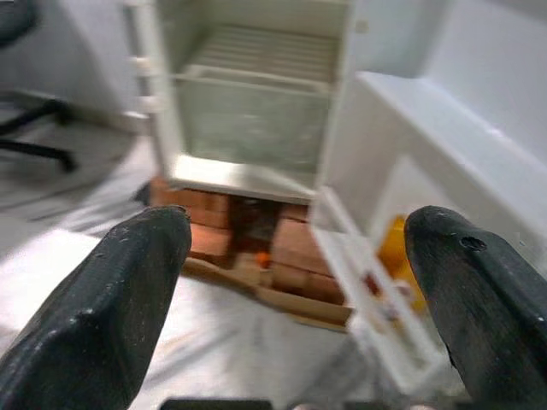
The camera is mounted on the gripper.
Question: Need depth of the surface at (444, 267) from the camera.
Answer: Roughly 3.2 inches.

Question: Can you see whether the surface at (357, 291) or the surface at (344, 104) is farther from the camera?
Answer: The surface at (357, 291).

Question: Between the surface at (220, 20) and the surface at (520, 141), which is nearer the lens?
Answer: The surface at (520, 141).

